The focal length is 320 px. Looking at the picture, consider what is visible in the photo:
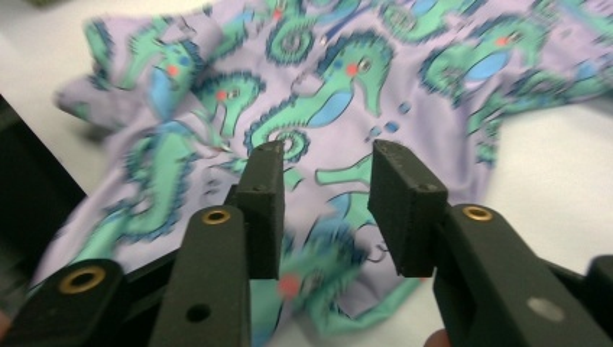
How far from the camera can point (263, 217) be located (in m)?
0.077

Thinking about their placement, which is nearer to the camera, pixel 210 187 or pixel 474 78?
pixel 210 187

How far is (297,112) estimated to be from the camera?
0.207 m

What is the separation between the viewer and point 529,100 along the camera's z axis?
0.192 m

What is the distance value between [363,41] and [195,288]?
0.204 metres

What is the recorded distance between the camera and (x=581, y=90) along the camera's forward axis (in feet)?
0.623

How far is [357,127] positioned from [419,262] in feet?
0.400

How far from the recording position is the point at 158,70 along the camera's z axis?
20.5cm

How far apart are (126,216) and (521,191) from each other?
205 millimetres

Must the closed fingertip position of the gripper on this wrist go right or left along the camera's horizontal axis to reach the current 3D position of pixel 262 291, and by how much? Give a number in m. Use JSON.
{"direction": "left", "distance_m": 0.028}

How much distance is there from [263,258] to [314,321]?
2.94 inches

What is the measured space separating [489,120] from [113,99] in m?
0.237

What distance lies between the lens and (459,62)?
212mm

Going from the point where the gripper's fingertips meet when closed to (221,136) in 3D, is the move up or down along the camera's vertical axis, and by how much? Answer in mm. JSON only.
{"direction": "up", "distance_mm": 30}

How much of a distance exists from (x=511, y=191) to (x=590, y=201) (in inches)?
1.46

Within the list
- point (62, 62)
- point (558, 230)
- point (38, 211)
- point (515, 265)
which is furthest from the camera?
point (62, 62)

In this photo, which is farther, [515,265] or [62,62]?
[62,62]

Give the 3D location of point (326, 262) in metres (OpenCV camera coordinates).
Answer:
(0.009, 0.042, 0.148)

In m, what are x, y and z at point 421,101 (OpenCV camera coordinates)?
(0.071, -0.044, 0.193)

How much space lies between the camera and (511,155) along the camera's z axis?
0.591 feet

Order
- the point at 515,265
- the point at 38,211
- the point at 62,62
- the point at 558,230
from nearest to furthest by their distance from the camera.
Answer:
the point at 515,265, the point at 558,230, the point at 38,211, the point at 62,62

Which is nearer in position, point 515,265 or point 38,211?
point 515,265

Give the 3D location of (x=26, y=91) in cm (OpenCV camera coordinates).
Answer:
(-23.3, -6.8, 26.1)

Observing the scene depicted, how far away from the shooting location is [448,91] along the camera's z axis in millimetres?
194

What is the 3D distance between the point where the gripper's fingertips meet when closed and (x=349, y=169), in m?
0.070

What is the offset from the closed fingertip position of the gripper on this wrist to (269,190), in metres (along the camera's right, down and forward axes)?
(-0.018, -0.002, -0.036)

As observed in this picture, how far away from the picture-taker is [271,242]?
0.079 m
